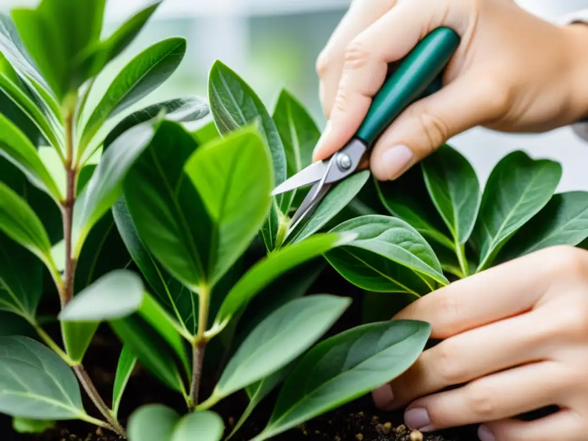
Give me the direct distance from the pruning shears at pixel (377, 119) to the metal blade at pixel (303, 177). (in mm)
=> 63 millimeters.
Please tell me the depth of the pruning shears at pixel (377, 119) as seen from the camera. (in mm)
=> 450 millimeters.
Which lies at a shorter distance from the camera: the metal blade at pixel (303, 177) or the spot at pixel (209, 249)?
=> The spot at pixel (209, 249).
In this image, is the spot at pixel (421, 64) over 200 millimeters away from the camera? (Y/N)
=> Y.
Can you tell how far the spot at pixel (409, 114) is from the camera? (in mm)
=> 466 millimeters.
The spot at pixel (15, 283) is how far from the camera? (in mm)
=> 385 millimeters.
